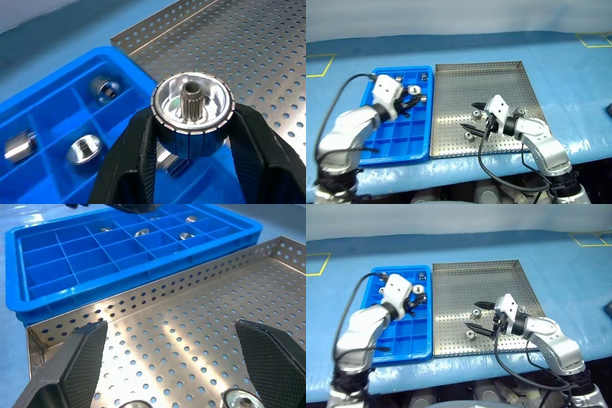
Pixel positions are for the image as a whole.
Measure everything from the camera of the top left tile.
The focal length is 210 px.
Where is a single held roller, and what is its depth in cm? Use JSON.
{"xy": [192, 106], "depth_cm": 8.3}
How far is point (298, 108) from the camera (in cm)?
21.3
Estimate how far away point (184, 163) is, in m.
0.18
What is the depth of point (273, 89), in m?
0.23
